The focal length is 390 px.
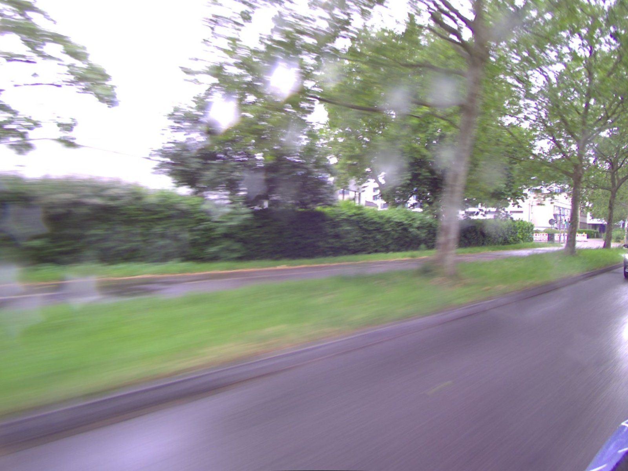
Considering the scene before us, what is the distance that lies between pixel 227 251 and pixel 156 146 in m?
6.00

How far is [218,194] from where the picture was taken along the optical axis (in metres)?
16.5

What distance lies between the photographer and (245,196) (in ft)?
55.2

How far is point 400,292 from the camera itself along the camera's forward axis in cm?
824

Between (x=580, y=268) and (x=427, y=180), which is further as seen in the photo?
(x=427, y=180)

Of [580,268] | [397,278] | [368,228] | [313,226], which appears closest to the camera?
[397,278]

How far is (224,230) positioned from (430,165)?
1854 centimetres

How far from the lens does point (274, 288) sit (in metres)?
8.25

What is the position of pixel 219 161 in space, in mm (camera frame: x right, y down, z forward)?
(-4795, -3631, 19817)

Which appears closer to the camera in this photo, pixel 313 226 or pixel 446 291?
pixel 446 291

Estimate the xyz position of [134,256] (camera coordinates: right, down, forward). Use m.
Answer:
(-6.16, 0.71, 13.53)

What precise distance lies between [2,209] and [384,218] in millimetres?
17525

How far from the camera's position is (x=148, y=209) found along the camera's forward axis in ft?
45.1

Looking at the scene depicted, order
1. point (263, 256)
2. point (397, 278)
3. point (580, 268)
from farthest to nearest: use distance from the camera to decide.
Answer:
point (263, 256) → point (580, 268) → point (397, 278)

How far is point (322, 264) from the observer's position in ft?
50.3

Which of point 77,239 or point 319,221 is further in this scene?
point 319,221

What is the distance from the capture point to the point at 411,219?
2490 cm

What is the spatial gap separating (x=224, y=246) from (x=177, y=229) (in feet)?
6.53

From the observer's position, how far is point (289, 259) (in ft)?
50.7

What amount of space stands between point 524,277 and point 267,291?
308 inches

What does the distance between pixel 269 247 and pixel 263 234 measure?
2.50ft

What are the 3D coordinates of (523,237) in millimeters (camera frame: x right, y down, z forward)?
(21440, 179, 39410)

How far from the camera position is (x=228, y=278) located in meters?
10.7
